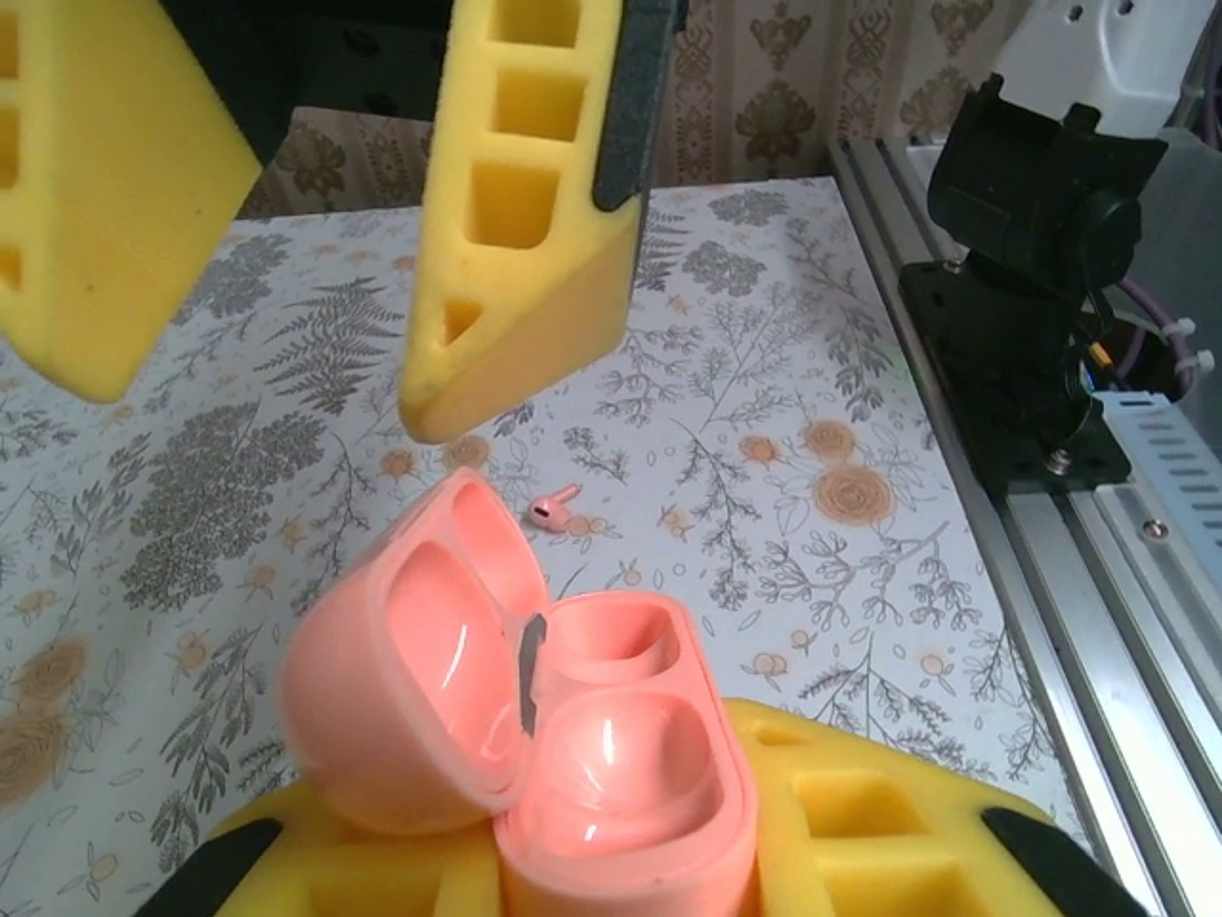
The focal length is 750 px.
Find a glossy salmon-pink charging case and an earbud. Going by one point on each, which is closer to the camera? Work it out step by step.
Glossy salmon-pink charging case: pixel (455, 698), depth ≈ 6.6 cm
Earbud: pixel (548, 514), depth ≈ 37.7 cm
Depths: 6.6 < 37.7
Closer: glossy salmon-pink charging case
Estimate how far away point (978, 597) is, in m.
0.33
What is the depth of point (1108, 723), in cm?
28.7
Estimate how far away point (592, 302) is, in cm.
9.7
